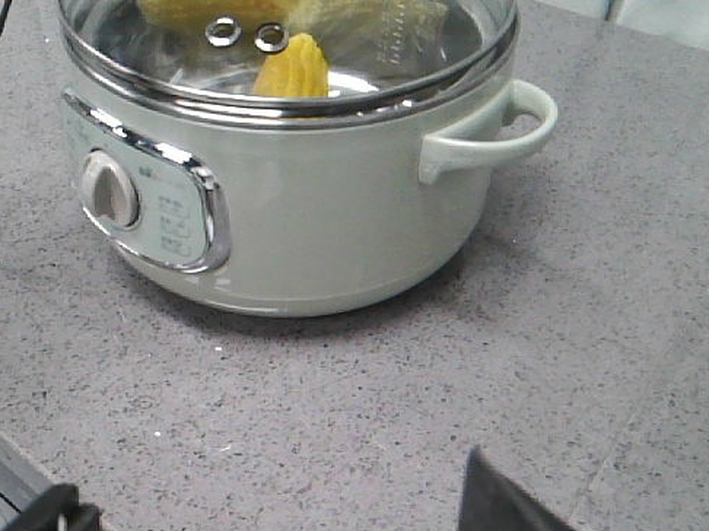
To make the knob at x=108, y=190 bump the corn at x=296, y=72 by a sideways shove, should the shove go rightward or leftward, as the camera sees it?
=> Rightward.
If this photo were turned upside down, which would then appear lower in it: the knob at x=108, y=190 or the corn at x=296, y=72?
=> The corn.
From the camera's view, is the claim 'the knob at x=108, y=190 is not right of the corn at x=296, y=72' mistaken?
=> No.
